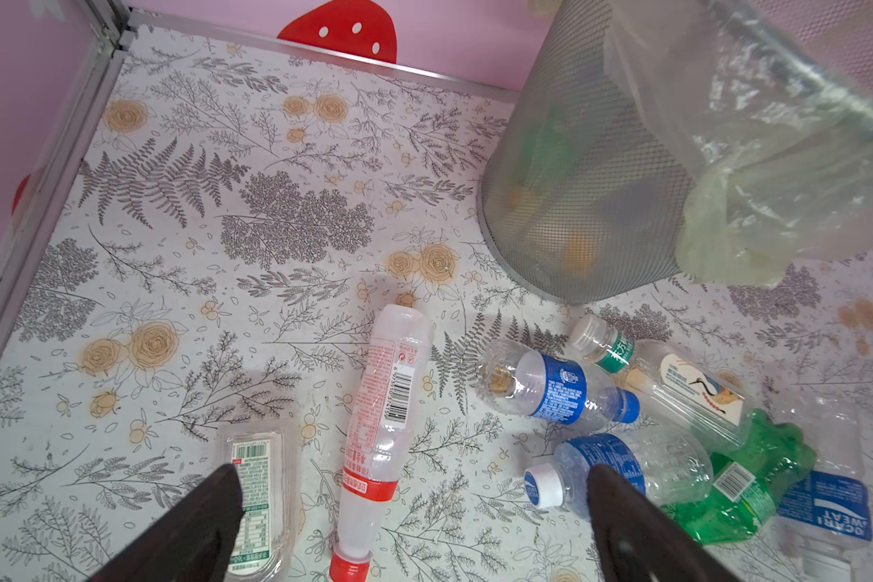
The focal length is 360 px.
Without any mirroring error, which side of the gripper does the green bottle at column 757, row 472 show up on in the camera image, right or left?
Right

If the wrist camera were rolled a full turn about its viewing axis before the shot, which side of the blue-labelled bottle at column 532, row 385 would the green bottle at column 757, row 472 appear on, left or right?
Right

